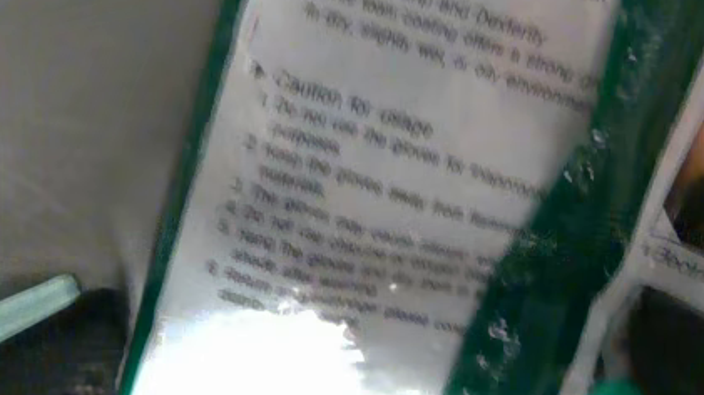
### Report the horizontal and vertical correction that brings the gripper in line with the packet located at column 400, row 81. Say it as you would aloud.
right zero centimetres / up four centimetres

